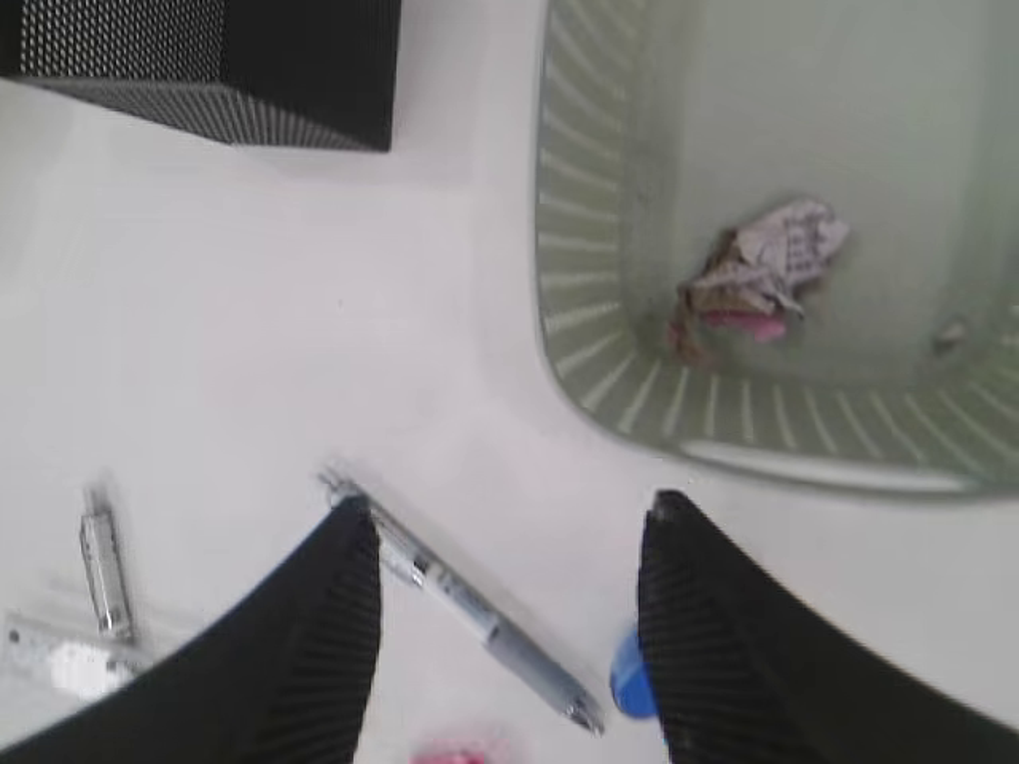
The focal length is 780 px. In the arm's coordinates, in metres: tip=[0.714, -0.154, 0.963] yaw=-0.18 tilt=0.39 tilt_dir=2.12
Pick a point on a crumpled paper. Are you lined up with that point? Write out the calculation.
Crumpled paper: at (763, 271)
Going straight down, the gripper lands at: (582, 411)
Offset right in the picture ≈ 0.047 m
Offset up in the picture ≈ 0.034 m
Picture right, in the arm's axes = (cos(yaw), sin(yaw)) = (cos(-0.18), sin(-0.18)) = (0.984, -0.179)
Picture up, in the arm's axes = (-sin(yaw), cos(yaw)) = (0.179, 0.984)
Move = offset right × picture right + offset up × picture up = 0.047 × (0.984, -0.179) + 0.034 × (0.179, 0.984) = (0.052, 0.025) m
Goal = tip + move = (0.714, -0.154) + (0.052, 0.025) = (0.766, -0.129) m
Distance to move = √(0.052² + 0.025²) = 0.058 m
Lined up (within 0.02 m)? 0.058 ≥ 0.02, so no
